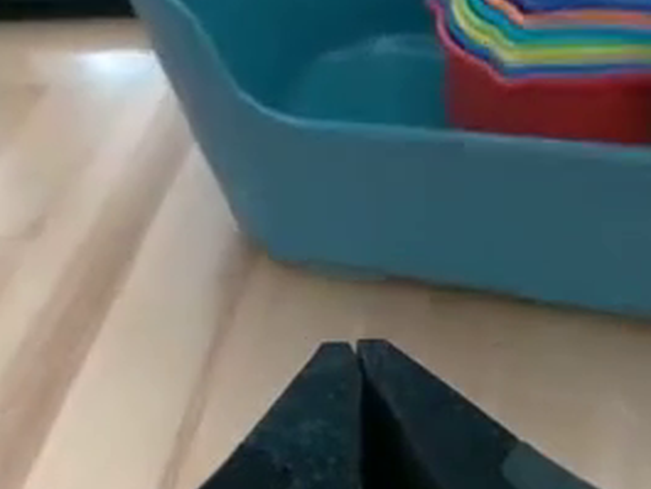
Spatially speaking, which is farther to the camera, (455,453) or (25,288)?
(25,288)

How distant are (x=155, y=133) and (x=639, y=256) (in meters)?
0.216

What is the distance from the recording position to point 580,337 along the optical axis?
24.5 cm

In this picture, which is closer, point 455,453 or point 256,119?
point 455,453

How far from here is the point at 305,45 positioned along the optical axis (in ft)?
1.135

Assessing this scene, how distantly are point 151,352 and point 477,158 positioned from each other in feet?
0.409

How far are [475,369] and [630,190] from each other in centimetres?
7.2

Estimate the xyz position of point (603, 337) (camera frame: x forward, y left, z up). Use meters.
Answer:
(0.244, -0.082, -0.028)

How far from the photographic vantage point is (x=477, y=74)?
262 mm

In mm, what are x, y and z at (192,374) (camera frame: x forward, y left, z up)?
(251, 42, -41)

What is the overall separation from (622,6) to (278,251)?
0.429 ft

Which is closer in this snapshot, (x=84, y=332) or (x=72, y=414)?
(x=72, y=414)

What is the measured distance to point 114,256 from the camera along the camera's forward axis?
29.6 centimetres

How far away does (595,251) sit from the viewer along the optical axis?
0.220 metres

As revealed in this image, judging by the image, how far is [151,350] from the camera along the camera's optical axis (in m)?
0.261

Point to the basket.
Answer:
(563, 207)

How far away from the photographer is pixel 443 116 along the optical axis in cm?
32.6

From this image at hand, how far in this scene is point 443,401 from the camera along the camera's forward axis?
85 mm
